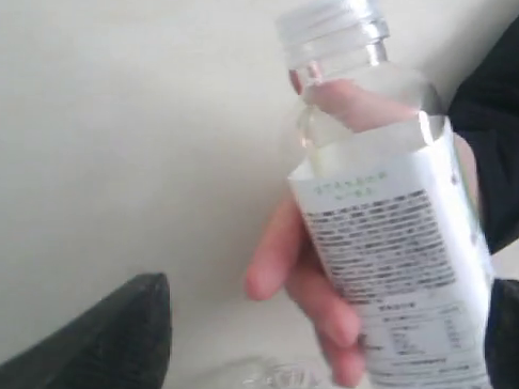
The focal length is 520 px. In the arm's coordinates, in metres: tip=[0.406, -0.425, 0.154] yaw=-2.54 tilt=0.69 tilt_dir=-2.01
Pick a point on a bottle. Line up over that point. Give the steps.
Bottle: pixel (378, 186)
Going straight down, the gripper lands at: (126, 228)
Gap right in the picture ~ 0.039 m
Gap up in the picture ~ 0.027 m
Picture right, in the arm's axes = (cos(yaw), sin(yaw)) = (cos(-2.54), sin(-2.54)) = (-0.824, -0.566)
Picture up, in the arm's axes = (-sin(yaw), cos(yaw)) = (0.566, -0.824)
Move = gap right * picture right + gap up * picture up = 0.039 * (-0.824, -0.566) + 0.027 * (0.566, -0.824) = (-0.017, -0.044) m
New position = tip + move = (0.406, -0.425) + (-0.017, -0.044) = (0.389, -0.469) m
Distance to move = sqrt((-0.017)**2 + (-0.044)**2) = 0.047 m
Lined up already (within 0.02 m)? 0.047 >= 0.02, so no
